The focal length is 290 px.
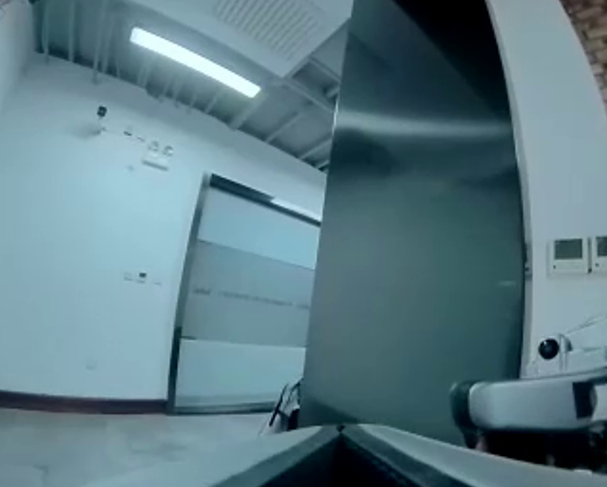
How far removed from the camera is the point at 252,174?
3475 millimetres

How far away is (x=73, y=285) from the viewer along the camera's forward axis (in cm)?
218.7

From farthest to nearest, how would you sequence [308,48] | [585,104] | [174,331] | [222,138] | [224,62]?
[222,138], [174,331], [224,62], [308,48], [585,104]

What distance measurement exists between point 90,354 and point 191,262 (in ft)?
4.149

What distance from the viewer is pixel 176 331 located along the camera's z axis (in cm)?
262.0

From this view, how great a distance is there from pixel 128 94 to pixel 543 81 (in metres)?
3.486

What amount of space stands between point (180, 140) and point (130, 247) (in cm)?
125.7

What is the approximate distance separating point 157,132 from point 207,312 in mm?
1941

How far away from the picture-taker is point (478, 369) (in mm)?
306

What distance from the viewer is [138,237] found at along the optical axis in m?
2.612

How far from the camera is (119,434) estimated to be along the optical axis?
5.790 ft

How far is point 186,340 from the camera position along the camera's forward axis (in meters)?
2.658

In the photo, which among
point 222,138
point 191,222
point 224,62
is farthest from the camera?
point 222,138

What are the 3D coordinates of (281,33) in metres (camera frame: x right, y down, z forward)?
(-0.158, -1.279, 1.612)

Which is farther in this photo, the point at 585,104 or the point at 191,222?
the point at 191,222

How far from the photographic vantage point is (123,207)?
2.577m

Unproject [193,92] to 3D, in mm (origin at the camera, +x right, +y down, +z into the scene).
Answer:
(-1200, -1648, 2989)

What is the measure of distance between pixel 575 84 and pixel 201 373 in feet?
10.658

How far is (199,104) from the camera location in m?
3.167

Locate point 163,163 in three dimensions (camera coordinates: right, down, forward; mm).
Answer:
(-1440, -844, 2883)

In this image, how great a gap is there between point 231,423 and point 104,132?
3.064 metres

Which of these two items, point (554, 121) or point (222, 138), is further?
point (222, 138)

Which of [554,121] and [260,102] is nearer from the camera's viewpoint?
[554,121]
